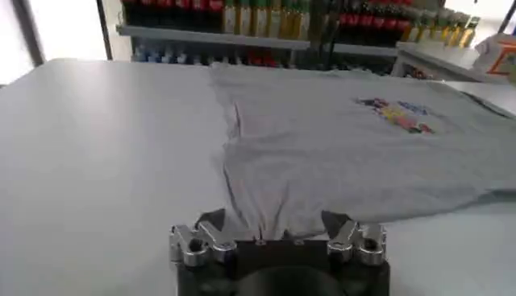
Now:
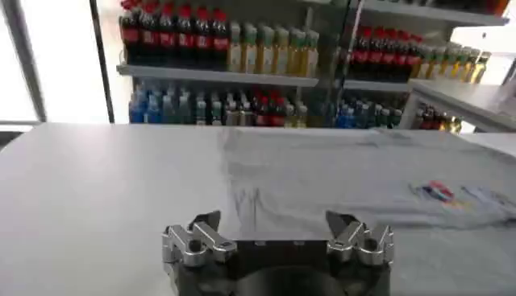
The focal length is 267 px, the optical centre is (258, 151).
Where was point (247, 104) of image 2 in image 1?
[241, 64]
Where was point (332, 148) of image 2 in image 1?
[306, 84]
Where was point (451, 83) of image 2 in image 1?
[437, 46]
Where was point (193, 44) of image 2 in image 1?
[189, 5]
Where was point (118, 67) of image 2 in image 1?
[117, 26]
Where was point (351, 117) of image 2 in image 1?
hidden
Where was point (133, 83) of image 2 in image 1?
[132, 45]
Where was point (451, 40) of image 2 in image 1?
[444, 6]
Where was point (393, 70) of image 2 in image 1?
[384, 34]
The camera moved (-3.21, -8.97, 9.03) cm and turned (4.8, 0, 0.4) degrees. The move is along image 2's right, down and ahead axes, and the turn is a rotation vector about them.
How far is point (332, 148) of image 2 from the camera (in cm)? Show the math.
Match in image 1: (306, 84)
Lens distortion: small
Without the rotation = (306, 84) rotated by (-4.8, 0, -0.4) degrees = (305, 107)
Shift in y = 107 - 148 = -41 px
Pixels from centre = 107 - 151 = -44 px
Depth = (focal length × move down - pixels from centre × move ahead) / shift = (267 × (-8.97) - (-44) × 9.03) / (-41) = (-2394.99 - (-397.32)) / (-41) = -1997.67 / (-41) = 48.7 cm
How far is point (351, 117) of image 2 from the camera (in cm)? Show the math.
Match in image 1: hidden, so can't triangulate
Estimated depth ≈ 138.7 cm
